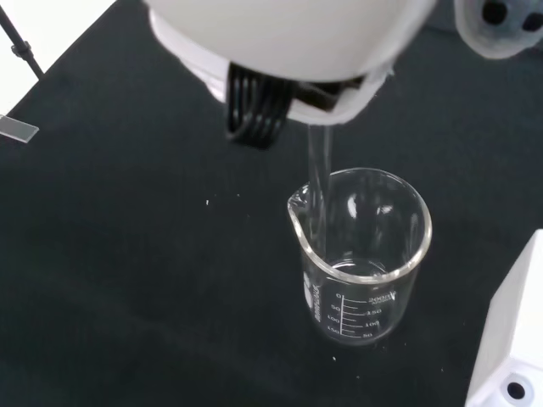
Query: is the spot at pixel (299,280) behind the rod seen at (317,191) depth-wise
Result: yes
